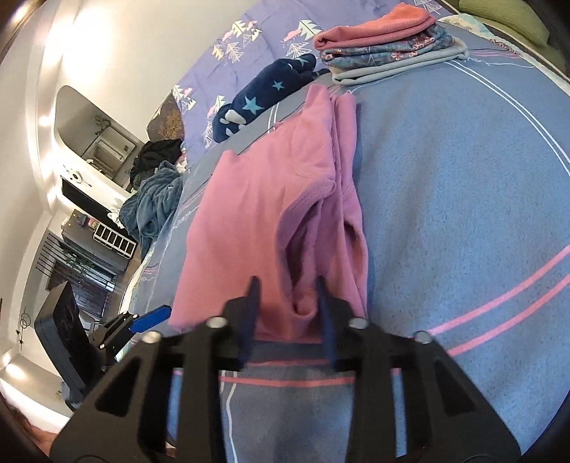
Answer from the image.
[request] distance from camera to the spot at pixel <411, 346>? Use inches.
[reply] 2.5 in
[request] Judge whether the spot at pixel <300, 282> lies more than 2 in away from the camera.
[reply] Yes
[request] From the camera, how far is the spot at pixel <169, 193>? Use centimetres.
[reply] 93.0 cm
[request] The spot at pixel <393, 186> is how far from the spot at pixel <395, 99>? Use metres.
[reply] 0.121 m
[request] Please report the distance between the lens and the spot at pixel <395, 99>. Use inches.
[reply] 7.1 in
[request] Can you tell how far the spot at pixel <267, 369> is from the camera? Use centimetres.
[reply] 12.3 cm
